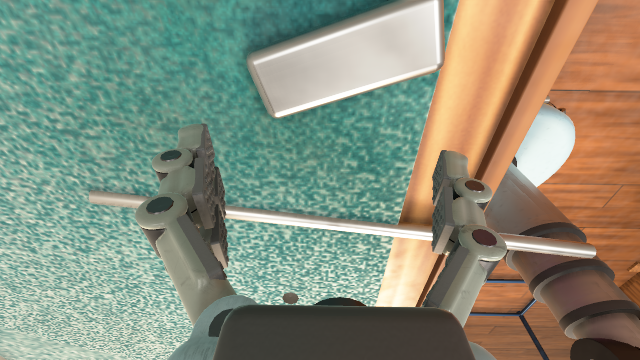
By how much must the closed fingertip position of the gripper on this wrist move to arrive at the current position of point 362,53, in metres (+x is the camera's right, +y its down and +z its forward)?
(0.024, -0.071, 0.025)

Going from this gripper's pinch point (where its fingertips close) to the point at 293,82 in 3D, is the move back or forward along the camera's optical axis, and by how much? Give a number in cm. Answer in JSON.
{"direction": "forward", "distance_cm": 3.7}

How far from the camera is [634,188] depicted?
1.212m

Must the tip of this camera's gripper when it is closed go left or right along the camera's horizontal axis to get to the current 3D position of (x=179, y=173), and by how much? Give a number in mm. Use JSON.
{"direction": "left", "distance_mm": 56}

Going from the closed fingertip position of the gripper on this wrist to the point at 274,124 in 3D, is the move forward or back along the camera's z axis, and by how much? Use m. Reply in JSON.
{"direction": "forward", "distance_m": 0.072}

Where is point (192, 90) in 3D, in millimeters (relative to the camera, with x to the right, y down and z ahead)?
(-96, -68, 201)

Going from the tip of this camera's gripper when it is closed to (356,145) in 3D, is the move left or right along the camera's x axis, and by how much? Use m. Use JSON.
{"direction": "right", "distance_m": 0.028}

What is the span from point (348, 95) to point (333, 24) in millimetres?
45

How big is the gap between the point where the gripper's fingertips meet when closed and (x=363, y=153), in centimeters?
9.5

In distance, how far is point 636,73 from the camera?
0.906 m

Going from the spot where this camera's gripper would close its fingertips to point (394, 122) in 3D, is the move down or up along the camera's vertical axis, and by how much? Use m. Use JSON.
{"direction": "up", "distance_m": 0.037}

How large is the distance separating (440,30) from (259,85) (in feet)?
0.397

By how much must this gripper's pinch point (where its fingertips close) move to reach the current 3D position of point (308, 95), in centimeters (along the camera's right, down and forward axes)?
(-1.2, -5.0, 4.3)

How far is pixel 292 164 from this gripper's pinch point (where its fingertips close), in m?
0.100

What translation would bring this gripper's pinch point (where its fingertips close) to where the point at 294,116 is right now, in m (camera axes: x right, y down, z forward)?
(-0.024, -0.041, 0.067)

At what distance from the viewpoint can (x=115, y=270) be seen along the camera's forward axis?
0.346 meters

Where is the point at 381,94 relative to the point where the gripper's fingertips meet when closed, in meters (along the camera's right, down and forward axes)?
(0.043, -0.055, 0.056)

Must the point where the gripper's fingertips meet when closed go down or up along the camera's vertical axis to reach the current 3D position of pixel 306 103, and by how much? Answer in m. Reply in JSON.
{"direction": "up", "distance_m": 0.045}

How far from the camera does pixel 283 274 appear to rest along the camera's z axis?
348 millimetres

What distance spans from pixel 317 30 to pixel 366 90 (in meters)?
0.050
